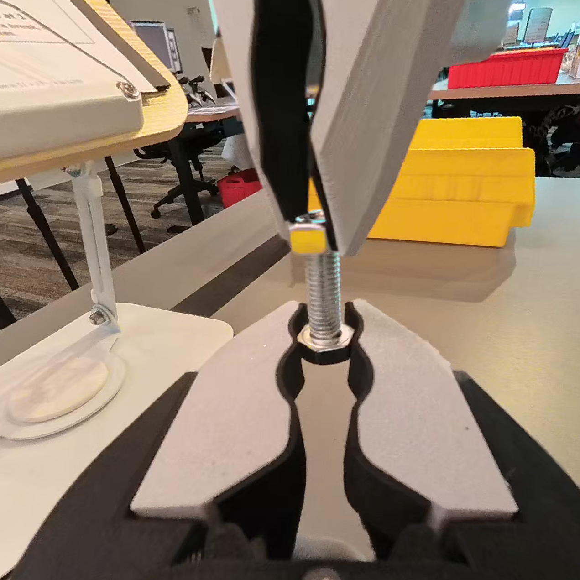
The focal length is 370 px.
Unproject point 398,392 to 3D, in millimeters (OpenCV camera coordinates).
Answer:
(26, 25, 82)

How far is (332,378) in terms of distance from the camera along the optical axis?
0.843ft

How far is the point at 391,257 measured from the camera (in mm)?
413

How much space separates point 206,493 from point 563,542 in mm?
59

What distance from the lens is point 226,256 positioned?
46.9 centimetres

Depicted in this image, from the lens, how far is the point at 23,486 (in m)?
0.210

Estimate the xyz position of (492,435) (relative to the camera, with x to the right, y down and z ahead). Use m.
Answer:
(0.042, 0.030, 0.069)

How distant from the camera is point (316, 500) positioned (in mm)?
179

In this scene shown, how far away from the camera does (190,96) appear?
2572 mm

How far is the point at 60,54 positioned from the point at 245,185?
253.0 centimetres

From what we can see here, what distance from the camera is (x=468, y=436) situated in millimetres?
69

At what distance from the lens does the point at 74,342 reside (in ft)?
1.097

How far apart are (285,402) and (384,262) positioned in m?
0.345

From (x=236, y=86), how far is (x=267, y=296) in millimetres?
277

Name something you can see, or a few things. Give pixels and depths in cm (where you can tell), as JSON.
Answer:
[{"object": "tilted board", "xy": [5, 88]}, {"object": "nut", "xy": [307, 236], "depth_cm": 9.2}, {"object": "white stand", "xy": [43, 378], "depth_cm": 28.2}, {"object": "yellow bin", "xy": [456, 192], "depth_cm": 38.4}, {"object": "silver bolt", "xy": [324, 297], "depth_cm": 10.1}]
